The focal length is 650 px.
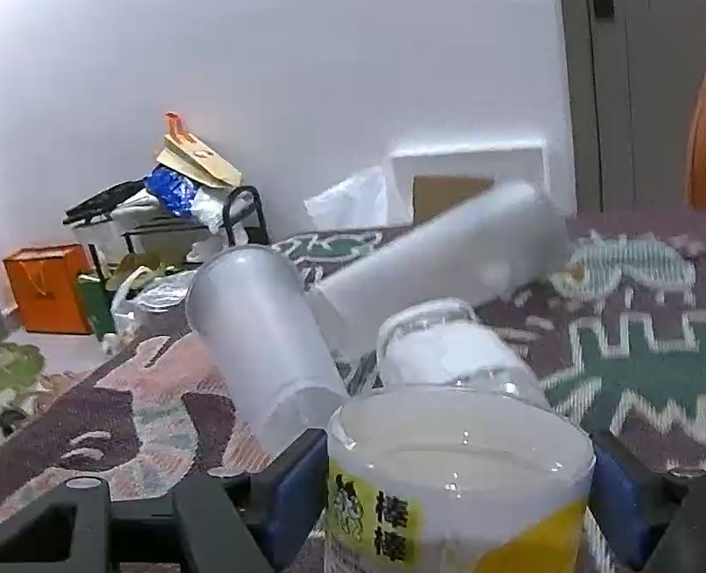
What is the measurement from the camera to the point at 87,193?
7.651 feet

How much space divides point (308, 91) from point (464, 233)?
157.9cm

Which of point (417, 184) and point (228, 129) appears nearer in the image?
point (417, 184)

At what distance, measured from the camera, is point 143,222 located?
2089 millimetres

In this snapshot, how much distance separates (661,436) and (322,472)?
24.4cm

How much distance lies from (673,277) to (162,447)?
38.2 cm

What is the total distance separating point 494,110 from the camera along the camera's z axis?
1.750 m

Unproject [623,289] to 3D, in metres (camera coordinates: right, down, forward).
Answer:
(0.200, 0.002, 0.457)

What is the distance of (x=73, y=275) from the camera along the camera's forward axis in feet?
7.717

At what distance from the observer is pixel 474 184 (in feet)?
6.003

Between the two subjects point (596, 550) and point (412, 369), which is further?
point (412, 369)

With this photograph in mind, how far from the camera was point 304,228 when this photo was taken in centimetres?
210.9

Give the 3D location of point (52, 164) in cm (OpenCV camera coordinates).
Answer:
(-118.5, -46.7, 233.1)

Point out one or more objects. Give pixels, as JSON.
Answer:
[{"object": "clear plastic cup", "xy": [458, 522]}]

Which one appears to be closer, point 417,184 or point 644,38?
point 644,38

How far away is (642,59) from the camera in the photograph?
154.5cm

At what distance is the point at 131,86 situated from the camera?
2090 mm

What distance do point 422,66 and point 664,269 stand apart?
143.9 cm
